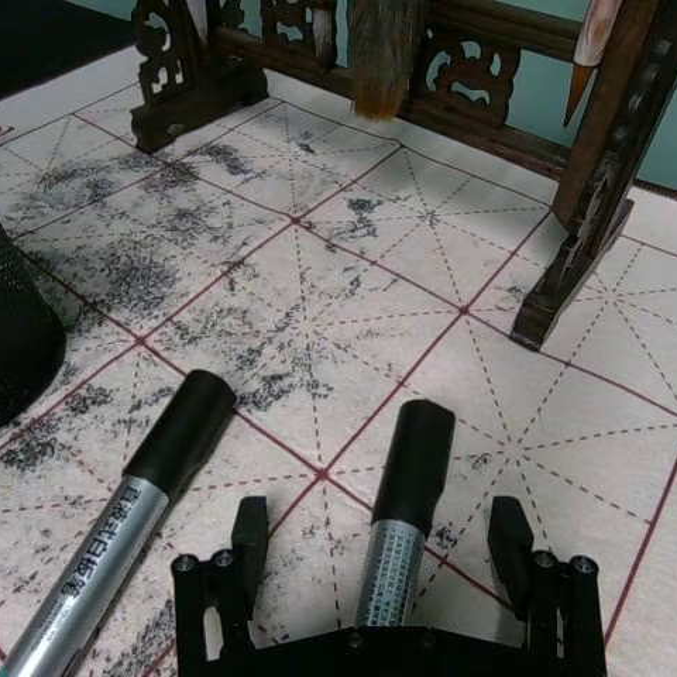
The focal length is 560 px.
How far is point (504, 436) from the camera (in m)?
0.208
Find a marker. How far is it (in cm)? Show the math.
Position in the image: (189, 429)
Edge pixels: (97, 520), (141, 548)
Size in the image = sqrt((141 - 97)**2 + (548 - 520)**2) = 52 px
True size ~ 1.6 cm
Depth = focal length * true size / size in the image = 560 * 1.6 / 52 = 17.2 cm
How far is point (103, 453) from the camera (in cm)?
20.2
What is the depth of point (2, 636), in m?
0.162
